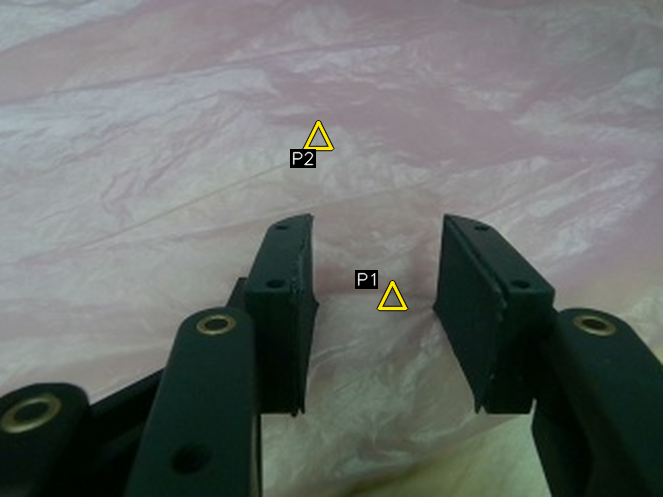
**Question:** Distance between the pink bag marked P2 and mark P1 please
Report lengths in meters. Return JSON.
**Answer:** {"value_m": 0.058}

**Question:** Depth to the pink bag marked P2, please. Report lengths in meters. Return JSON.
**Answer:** {"value_m": 0.136}

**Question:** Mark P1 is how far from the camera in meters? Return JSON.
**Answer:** {"value_m": 0.104}

